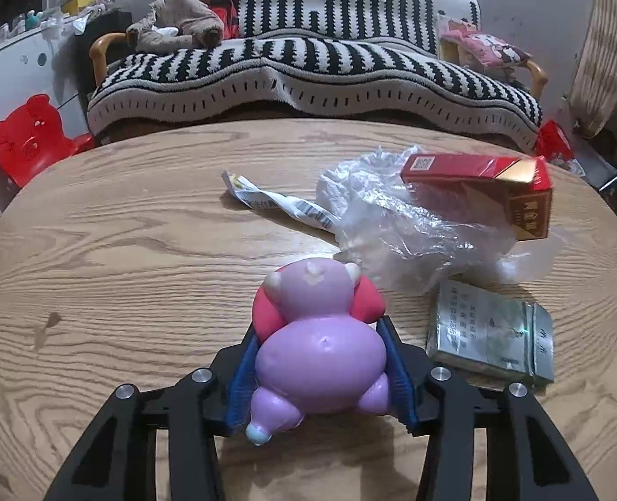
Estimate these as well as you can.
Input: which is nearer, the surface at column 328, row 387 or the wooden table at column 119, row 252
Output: The surface at column 328, row 387, I think.
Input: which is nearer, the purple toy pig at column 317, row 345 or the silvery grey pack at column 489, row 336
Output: The purple toy pig, I think.
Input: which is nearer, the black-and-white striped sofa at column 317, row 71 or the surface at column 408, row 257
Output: The surface at column 408, row 257, I think.
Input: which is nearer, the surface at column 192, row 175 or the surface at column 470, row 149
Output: The surface at column 192, row 175, I think.
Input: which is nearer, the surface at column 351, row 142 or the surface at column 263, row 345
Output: The surface at column 263, row 345, I think.
